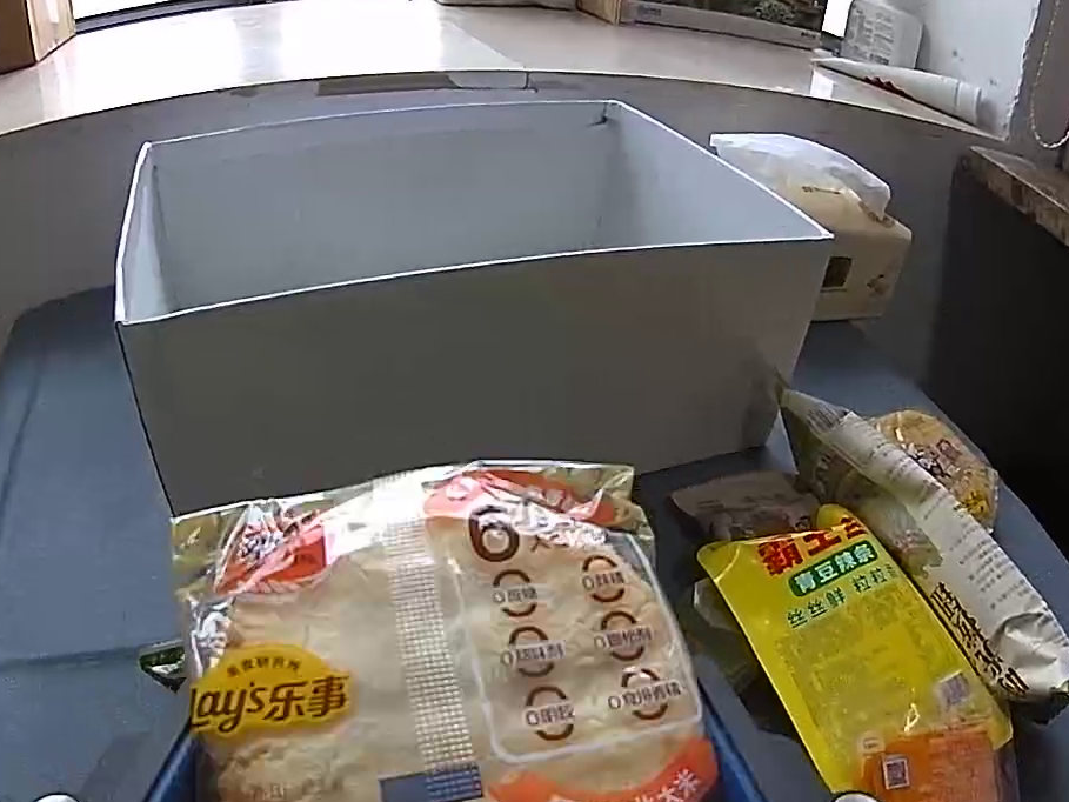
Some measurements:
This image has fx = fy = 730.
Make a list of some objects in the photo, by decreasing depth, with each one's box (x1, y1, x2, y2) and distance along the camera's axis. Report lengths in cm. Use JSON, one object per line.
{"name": "brown cardboard box", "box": [782, 186, 913, 321], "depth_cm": 41.5}
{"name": "beige snack bag", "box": [874, 409, 998, 532], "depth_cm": 32.2}
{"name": "white foam box", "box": [116, 101, 830, 513], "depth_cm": 22.0}
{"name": "yellow snack packet", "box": [699, 506, 1011, 790], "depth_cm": 21.8}

